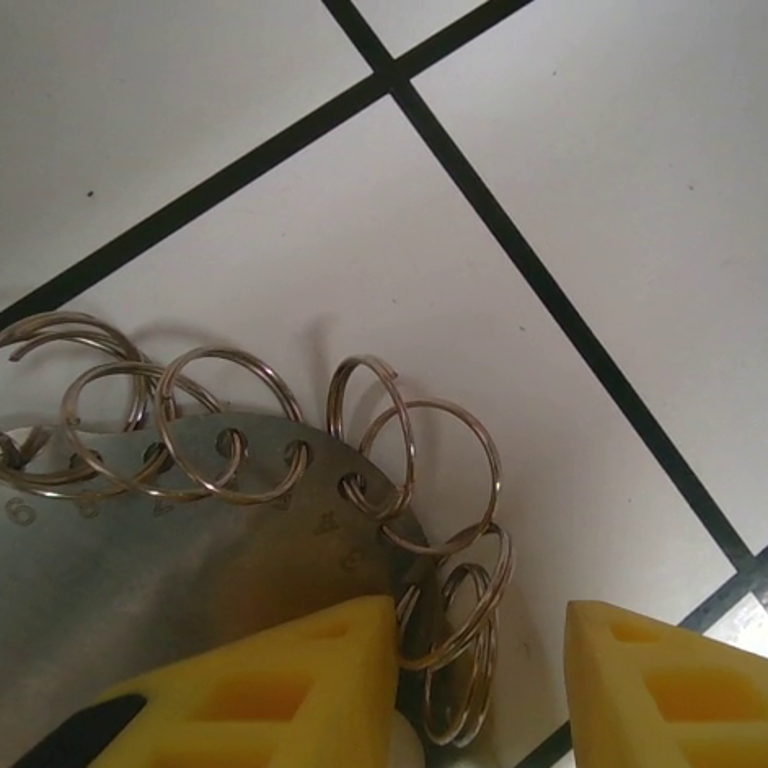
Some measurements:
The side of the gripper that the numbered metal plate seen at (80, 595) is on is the left.
